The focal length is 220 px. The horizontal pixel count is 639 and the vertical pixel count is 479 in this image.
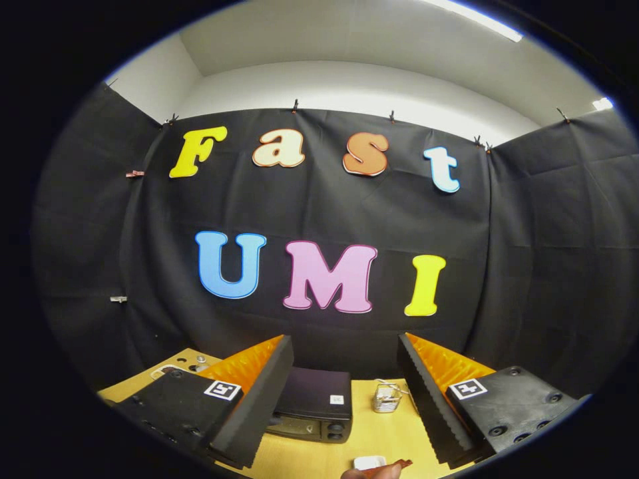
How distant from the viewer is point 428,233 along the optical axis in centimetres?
81.6

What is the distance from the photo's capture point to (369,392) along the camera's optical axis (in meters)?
0.579

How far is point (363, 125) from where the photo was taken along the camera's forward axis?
0.879 m

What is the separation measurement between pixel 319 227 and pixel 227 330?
638 mm

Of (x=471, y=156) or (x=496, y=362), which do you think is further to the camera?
(x=471, y=156)

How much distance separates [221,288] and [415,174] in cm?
99.2

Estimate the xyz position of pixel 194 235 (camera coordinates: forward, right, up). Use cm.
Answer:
(84.6, -55.4, 2.4)

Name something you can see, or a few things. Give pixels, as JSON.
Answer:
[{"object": "counter", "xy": [379, 436]}]

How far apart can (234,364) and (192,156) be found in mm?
1142

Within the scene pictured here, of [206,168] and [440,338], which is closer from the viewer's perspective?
[440,338]

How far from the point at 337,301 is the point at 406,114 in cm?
112.0

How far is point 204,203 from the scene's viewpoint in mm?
858

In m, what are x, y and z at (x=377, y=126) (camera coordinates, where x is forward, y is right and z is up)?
(0.878, 0.253, 0.623)

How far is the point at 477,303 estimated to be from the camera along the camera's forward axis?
0.772m

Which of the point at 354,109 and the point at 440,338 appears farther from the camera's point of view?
the point at 354,109

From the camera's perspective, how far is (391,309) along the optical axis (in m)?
0.785

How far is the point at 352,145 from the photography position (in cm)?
86.4

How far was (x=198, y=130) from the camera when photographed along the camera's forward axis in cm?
90.1
